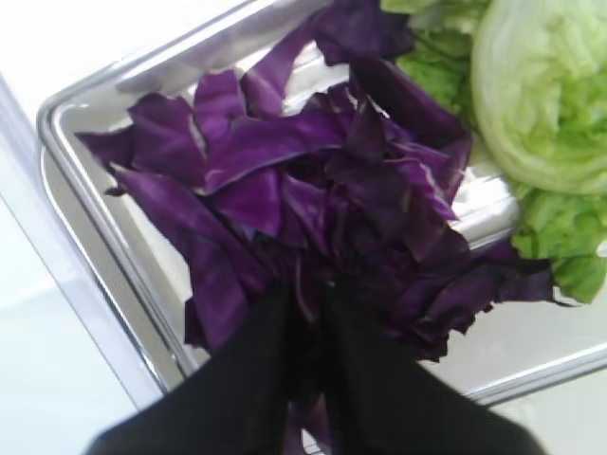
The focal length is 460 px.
Estimate the distance that separates the point at x=137, y=388 and the cabbage @ x=313, y=199. Answer in a sentence.
Answer: I get 0.132 m.
Can you tell how far the cabbage @ x=313, y=199 is from the camera? Tell me briefly.
Answer: Approximately 0.141 m.
How far is the point at x=137, y=388 from me, looking through this camera? Answer in a sentence.
Answer: The camera is 0.208 m from the point at x=137, y=388.
